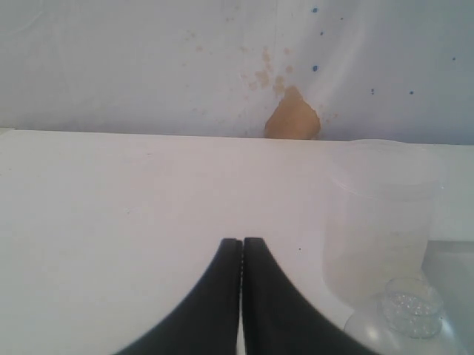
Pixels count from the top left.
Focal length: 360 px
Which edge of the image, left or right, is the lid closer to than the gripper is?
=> right
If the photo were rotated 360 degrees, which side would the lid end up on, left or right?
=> right
